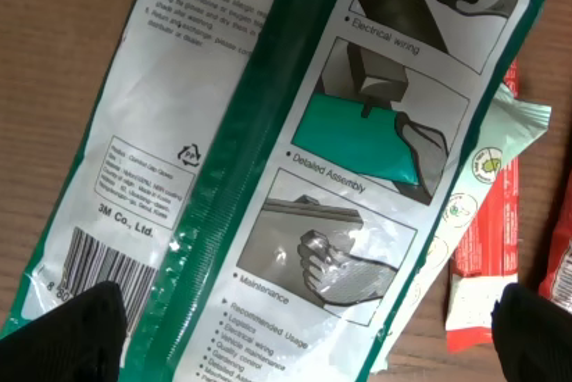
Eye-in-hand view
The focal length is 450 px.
Q: After a left-right flip of the image, is the small red sachet @ (483, 274) to the left or right of the packet @ (317, 149)?
A: left
Q: From the camera's view, is the claim 'the packet @ (317, 149) is not left of the small red sachet @ (483, 274)' mistaken?
A: yes
Q: A horizontal line sweeps up the photo from the bottom edge. Which of the small red sachet @ (483, 274) or the packet @ (317, 149) does it touch first?
A: the small red sachet
Q: Working up from the photo's lower edge, would the small red sachet @ (483, 274) be met later than the packet @ (317, 149)?
A: no
